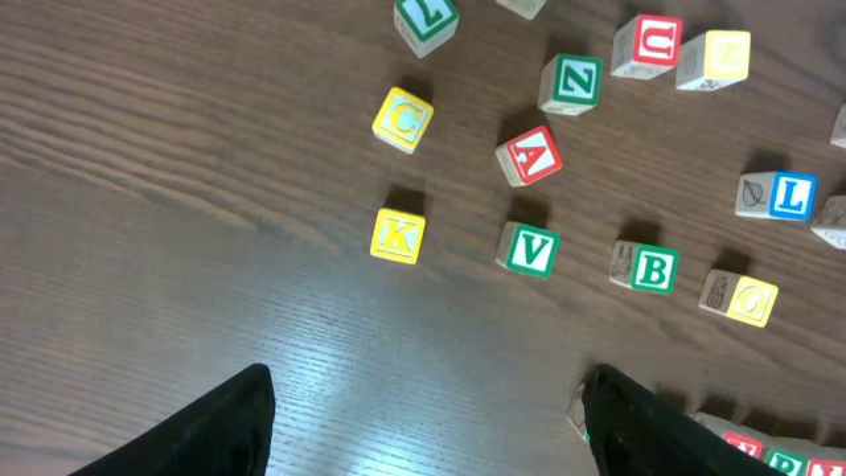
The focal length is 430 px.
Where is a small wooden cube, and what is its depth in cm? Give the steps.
Location: (571, 77)
Opposite edges: (540, 81), (599, 88)
Span in the image = √((599 − 540)² + (88 − 81)²) = 59 px
True span ≈ 3.8 cm
Depth = focal length × true span ÷ span in the image = 430 × 3.8 ÷ 59 = 27.7 cm
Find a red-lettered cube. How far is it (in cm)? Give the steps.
Location: (526, 154)
Opposite edges: (519, 136), (539, 179)
Span in the image = √((539 − 519)² + (179 − 136)²) = 47 px
True span ≈ 3.0 cm
Depth = focal length × true span ÷ span in the image = 430 × 3.0 ÷ 47 = 27.4 cm
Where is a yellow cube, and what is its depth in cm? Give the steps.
Location: (403, 118)
Opposite edges: (390, 142), (414, 97)
Span in the image = √((414 − 390)² + (142 − 97)²) = 51 px
True span ≈ 3.1 cm
Depth = focal length × true span ÷ span in the image = 430 × 3.1 ÷ 51 = 26.1 cm
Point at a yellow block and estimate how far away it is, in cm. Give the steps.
Location: (754, 299)
Opposite edges: (745, 323), (760, 280)
Span in the image = √((760 − 745)² + (323 − 280)²) = 46 px
True span ≈ 3.0 cm
Depth = focal length × true span ÷ span in the image = 430 × 3.0 ÷ 46 = 28.0 cm
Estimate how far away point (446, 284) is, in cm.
30.5
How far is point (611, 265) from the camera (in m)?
0.311
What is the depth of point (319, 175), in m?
0.294
